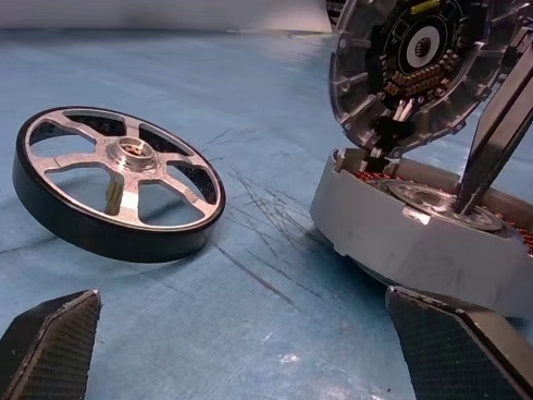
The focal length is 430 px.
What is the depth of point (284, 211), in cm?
21.2
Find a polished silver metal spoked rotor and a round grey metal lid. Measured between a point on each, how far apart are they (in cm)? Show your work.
Polished silver metal spoked rotor: at (131, 148), depth ≈ 17.2 cm
Round grey metal lid: at (417, 61), depth ≈ 15.2 cm
Gap in the image plane ≈ 10.9 cm
Depth gap = 17.2 − 15.2 = 2.0 cm
Distance = √(gap in the image plane² + depth gap²) = √(10.9² + 2.0²) = 11.1 cm
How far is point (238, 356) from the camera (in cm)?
12.7
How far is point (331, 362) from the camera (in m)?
0.13
